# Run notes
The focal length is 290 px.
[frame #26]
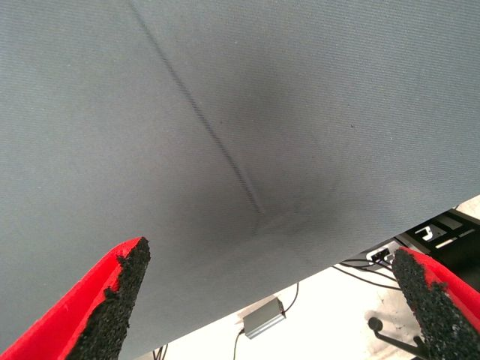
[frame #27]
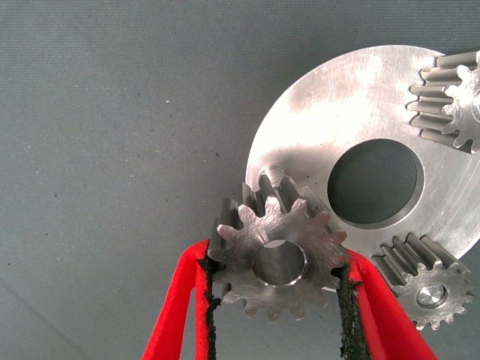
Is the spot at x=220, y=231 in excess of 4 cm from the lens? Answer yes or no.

Yes

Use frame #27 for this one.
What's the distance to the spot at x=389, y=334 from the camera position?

About 7 cm

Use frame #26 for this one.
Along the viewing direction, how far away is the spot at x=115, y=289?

About 7 cm

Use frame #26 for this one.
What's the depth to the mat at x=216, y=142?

About 16 cm

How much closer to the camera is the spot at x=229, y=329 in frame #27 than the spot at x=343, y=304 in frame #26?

122 cm

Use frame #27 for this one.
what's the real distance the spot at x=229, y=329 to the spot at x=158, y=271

About 6 cm

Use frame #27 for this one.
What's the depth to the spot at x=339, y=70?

About 13 cm

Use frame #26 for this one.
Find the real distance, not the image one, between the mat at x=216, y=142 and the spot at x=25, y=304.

About 17 cm

